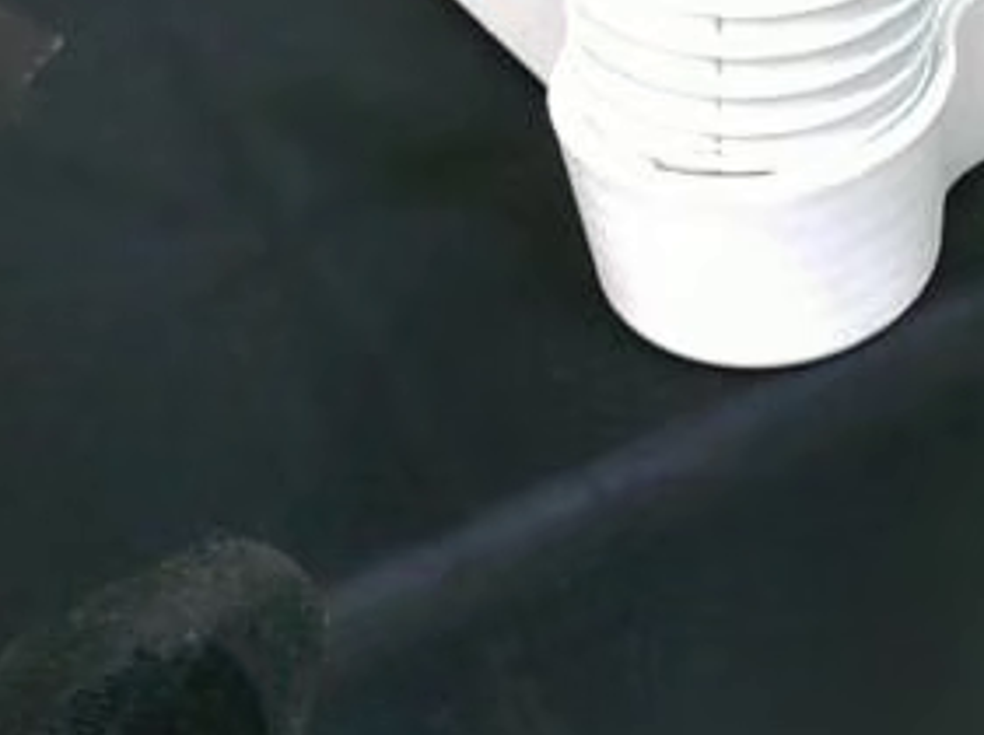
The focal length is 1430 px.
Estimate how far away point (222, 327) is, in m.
0.265
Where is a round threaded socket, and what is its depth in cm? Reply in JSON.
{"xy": [768, 190], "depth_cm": 20.8}
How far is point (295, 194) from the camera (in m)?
0.287
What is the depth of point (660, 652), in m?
0.250
